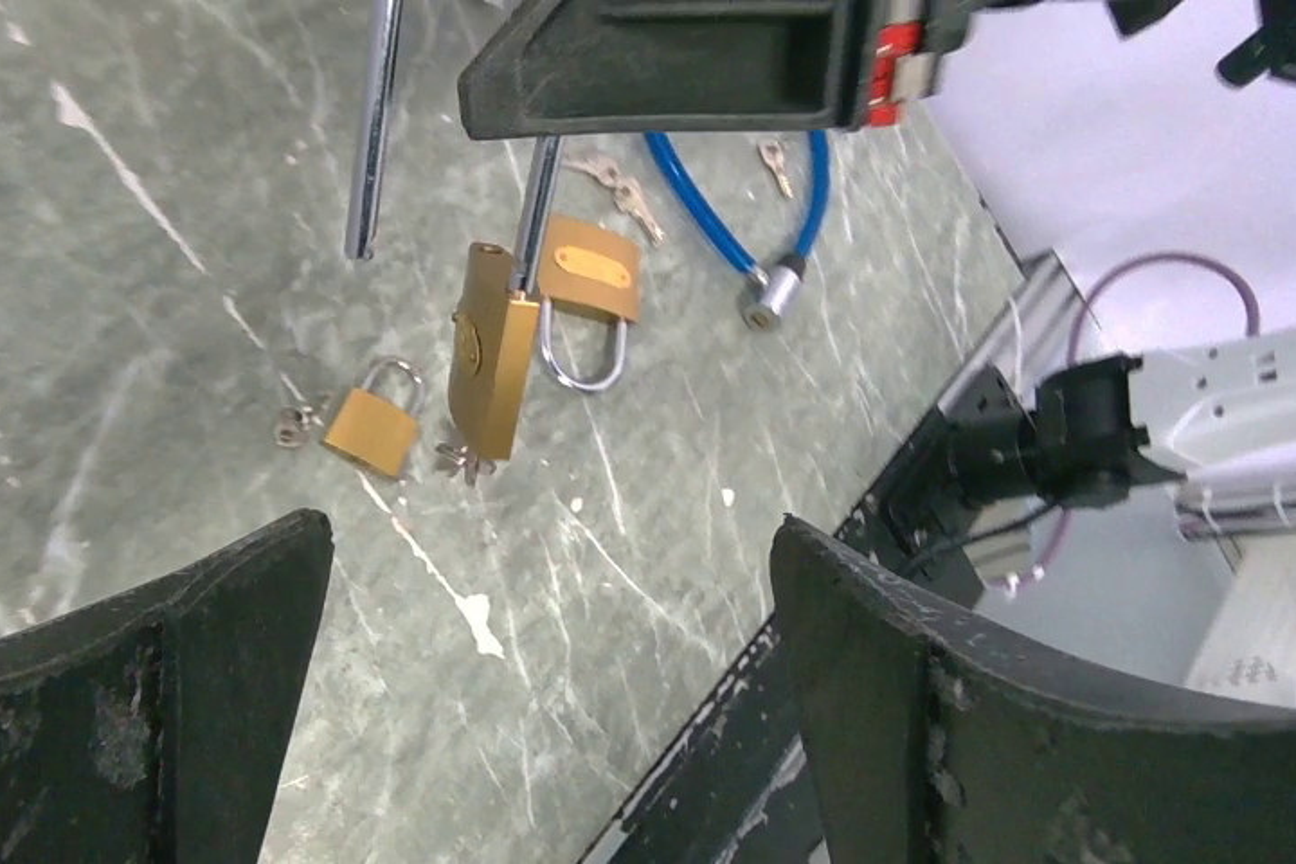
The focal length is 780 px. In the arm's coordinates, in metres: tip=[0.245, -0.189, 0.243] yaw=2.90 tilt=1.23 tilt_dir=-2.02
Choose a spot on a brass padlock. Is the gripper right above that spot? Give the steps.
Brass padlock: at (373, 431)
Spot straight below the gripper: (306, 602)
Offset right in the picture ≈ 0.019 m
Offset up in the picture ≈ 0.078 m
Picture right, in the arm's axes = (cos(yaw), sin(yaw)) = (cos(2.90), sin(2.90)) = (-0.971, 0.239)
Picture up, in the arm's axes = (-sin(yaw), cos(yaw)) = (-0.239, -0.971)
Move = offset right × picture right + offset up × picture up = 0.019 × (-0.971, 0.239) + 0.078 × (-0.239, -0.971) = (-0.037, -0.071) m
Goal = tip + move = (0.245, -0.189) + (-0.037, -0.071) = (0.208, -0.260) m
Length of the move = √((-0.037)² + (-0.071)²) = 0.080 m
Lined up (within 0.02 m)? 0.080 ≥ 0.02, so no
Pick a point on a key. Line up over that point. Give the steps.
Key: at (629, 193)
Spot straight below the gripper: (306, 602)
Offset right in the picture ≈ 0.164 m
Offset up in the picture ≈ 0.257 m
Picture right, in the arm's axes = (cos(yaw), sin(yaw)) = (cos(2.90), sin(2.90)) = (-0.971, 0.239)
Picture up, in the arm's axes = (-sin(yaw), cos(yaw)) = (-0.239, -0.971)
Move = offset right × picture right + offset up × picture up = 0.164 × (-0.971, 0.239) + 0.257 × (-0.239, -0.971) = (-0.221, -0.210) m
Goal = tip + move = (0.245, -0.189) + (-0.221, -0.210) = (0.024, -0.399) m
Length of the move = √((-0.221)² + (-0.210)²) = 0.305 m
Already lined up (within 0.02 m)? 0.305 ≥ 0.02, so no
